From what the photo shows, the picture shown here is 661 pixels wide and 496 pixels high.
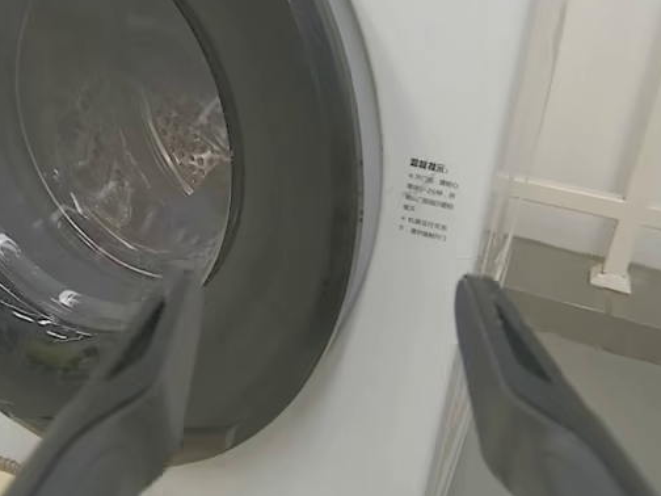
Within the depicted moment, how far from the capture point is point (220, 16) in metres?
0.336

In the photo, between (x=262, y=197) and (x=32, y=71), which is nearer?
(x=262, y=197)

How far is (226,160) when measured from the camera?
0.417 meters

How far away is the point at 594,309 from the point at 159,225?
2.633ft

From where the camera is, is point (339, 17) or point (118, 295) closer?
point (339, 17)

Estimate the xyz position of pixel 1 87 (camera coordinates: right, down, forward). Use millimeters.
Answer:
(-258, -125, 487)

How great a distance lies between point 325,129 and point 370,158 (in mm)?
49

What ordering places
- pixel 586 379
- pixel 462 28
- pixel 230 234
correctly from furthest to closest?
pixel 586 379
pixel 230 234
pixel 462 28

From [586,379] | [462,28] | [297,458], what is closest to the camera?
[462,28]

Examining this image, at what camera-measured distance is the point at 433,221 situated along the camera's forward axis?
1.171 ft

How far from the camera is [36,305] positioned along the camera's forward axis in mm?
501

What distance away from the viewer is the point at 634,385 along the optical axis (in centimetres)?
101.0

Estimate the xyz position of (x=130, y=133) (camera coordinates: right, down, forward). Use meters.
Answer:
(-0.144, -0.083, 0.456)

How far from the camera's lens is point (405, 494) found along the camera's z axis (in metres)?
0.436

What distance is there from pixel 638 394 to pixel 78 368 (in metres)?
0.830

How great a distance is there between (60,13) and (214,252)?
20.2cm

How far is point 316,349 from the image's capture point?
37.4cm

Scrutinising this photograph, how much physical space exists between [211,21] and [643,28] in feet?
2.869

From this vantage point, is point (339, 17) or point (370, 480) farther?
point (370, 480)

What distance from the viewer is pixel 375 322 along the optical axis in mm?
397

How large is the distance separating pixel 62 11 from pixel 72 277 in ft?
0.688

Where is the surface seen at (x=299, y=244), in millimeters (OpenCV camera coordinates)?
(-17, -2, 355)

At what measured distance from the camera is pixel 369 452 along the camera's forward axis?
435 mm
